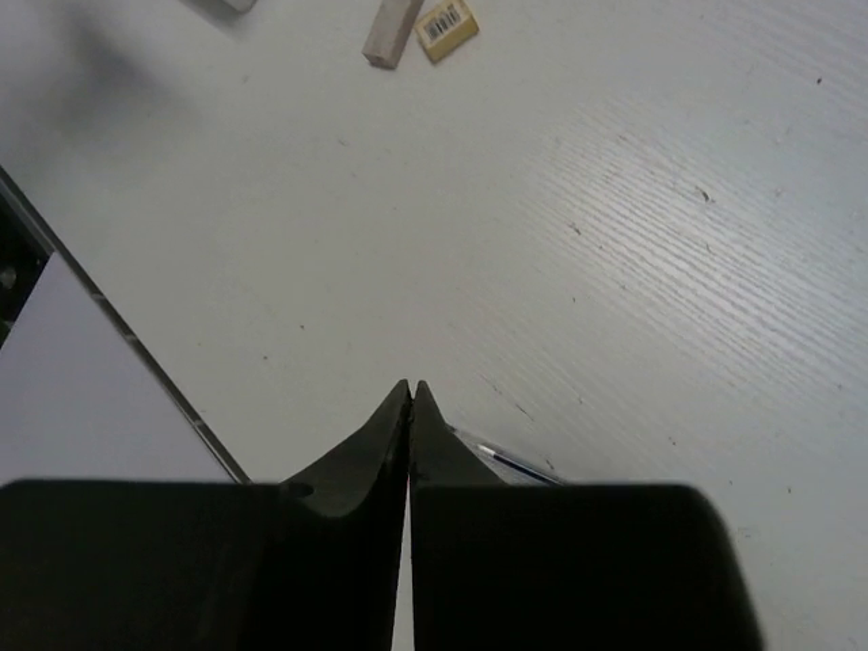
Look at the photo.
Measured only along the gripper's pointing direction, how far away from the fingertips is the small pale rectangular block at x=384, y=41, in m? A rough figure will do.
Still 0.26 metres.
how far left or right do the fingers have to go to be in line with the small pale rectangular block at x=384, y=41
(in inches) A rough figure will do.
1 inch to the left, more or less.
